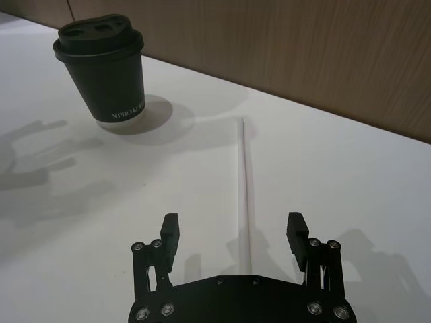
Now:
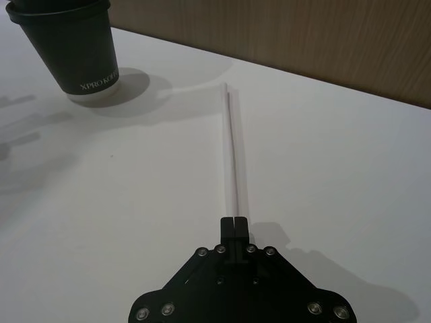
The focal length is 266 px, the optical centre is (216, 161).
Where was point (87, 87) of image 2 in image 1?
[118, 116]
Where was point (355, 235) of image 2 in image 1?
[368, 265]
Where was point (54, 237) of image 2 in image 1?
[96, 261]
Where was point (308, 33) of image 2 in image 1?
[321, 71]
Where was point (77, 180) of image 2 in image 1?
[113, 206]
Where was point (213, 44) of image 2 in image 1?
[230, 74]
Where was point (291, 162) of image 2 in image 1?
[308, 194]
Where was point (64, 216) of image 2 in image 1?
[104, 241]
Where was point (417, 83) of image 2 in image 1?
[421, 120]
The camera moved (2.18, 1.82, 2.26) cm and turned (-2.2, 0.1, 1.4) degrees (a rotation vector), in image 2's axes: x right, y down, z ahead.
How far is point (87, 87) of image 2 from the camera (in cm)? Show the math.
Same point in image 1: (118, 116)
Lens distortion: small
Without the rotation = (118, 116) rotated by (2.2, -0.1, -1.4) degrees = (116, 108)
Parallax in x = 116 - 87 = 29 px
Pixels from centre = 116 - 216 = -100 px
Depth = (focal length * move right - pixels from centre * move ahead) / parallax = (266 * 2.18 - (-100) * 2.26) / 29 = (579.88 - (-226)) / 29 = 805.88 / 29 = 27.8 cm
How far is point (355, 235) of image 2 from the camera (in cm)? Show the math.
Same point in image 1: (368, 265)
Lens distortion: small
Without the rotation = (368, 265) rotated by (2.2, -0.1, -1.4) degrees = (368, 250)
Parallax in y = 250 - 235 = 15 px
Pixels from centre = 250 - 161 = 89 px
Depth = (focal length * move down - pixels from centre * move ahead) / parallax = (266 * 1.82 - 89 * 2.26) / 15 = (484.12 - 201.14) / 15 = 282.98 / 15 = 18.9 cm
